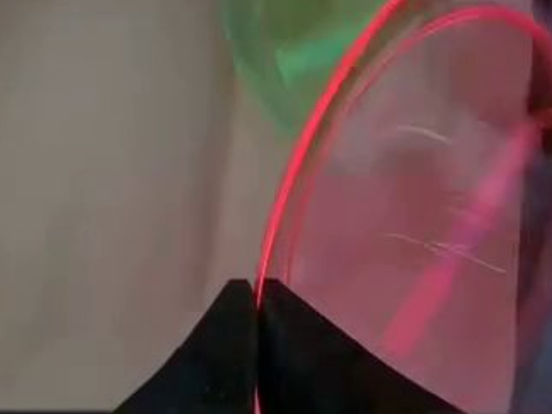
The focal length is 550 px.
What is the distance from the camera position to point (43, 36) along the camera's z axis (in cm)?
23.1

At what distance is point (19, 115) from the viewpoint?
223mm

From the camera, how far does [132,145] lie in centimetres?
24.6

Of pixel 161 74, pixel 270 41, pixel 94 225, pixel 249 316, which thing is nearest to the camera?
pixel 249 316

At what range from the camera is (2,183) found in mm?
217

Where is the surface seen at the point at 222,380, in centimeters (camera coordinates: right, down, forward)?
(-0.7, 2.1, 6.5)

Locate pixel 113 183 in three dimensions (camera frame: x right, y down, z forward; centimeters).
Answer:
(-7.3, -1.1, 24.0)

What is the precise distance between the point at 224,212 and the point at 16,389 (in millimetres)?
120

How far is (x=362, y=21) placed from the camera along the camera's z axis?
31.6cm

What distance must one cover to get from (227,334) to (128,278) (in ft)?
0.56

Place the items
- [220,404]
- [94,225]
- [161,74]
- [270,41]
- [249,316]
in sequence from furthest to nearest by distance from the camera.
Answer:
[270,41], [161,74], [94,225], [249,316], [220,404]

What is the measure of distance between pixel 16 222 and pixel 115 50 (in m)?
0.09

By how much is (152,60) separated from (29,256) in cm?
10.6

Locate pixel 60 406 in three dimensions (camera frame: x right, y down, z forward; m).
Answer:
(-0.090, 0.084, 0.220)

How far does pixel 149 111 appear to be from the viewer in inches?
9.89

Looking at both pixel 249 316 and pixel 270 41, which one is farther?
pixel 270 41

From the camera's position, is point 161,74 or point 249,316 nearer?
point 249,316

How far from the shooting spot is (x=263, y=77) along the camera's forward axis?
28.2cm

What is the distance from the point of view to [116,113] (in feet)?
0.80

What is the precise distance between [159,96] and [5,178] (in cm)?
7.9

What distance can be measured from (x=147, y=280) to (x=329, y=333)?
0.575 feet

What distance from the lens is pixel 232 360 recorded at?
0.07 metres

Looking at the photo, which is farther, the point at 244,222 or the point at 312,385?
the point at 244,222
